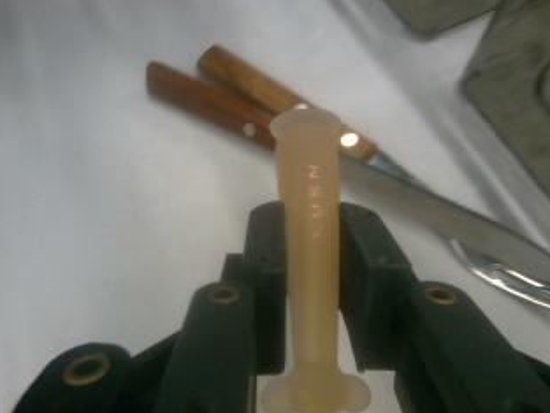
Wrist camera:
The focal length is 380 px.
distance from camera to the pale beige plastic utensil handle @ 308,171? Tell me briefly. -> Depth: 0.085 m.
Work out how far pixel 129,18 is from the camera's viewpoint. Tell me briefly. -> Roughly 0.214 m.
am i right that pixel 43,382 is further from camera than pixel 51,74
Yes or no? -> No
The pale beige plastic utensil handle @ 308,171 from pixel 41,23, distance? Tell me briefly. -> Close to 0.215 m.
